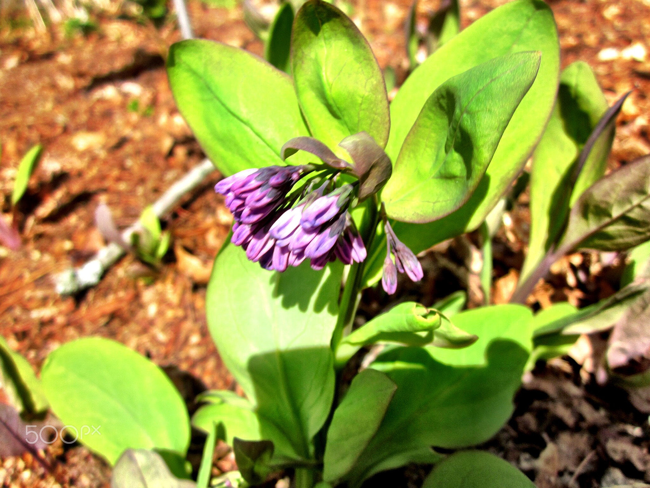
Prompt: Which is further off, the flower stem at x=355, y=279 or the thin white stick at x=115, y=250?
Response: the thin white stick

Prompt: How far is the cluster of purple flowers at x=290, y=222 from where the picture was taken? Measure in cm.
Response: 17.1 cm

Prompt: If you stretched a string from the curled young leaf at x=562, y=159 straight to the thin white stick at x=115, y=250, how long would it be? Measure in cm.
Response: 26.3 cm

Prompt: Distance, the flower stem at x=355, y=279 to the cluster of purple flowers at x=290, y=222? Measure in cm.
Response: 4.2 cm

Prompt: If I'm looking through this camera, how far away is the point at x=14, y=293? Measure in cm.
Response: 33.6 cm

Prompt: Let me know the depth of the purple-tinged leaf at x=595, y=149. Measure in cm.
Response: 22.0 cm

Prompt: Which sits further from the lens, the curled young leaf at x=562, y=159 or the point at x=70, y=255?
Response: the point at x=70, y=255

